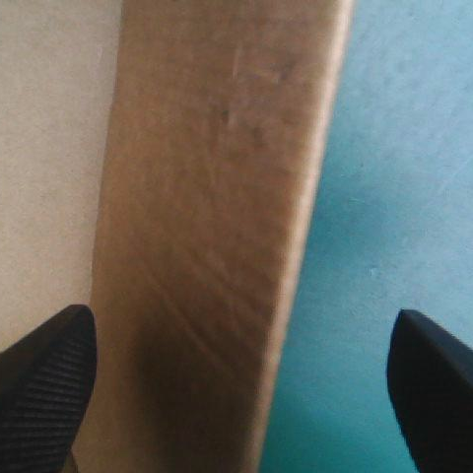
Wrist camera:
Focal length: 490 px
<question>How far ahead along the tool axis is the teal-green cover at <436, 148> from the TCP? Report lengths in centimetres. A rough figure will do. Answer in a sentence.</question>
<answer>Ignoring sideways offset, the teal-green cover at <436, 148> is ahead of the fingertips along the tool axis by 7 centimetres.</answer>
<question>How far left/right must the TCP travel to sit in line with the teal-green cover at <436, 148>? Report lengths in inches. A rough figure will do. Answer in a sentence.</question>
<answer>In the left-right direction, the teal-green cover at <436, 148> is displaced from the claw by 3 inches right.</answer>
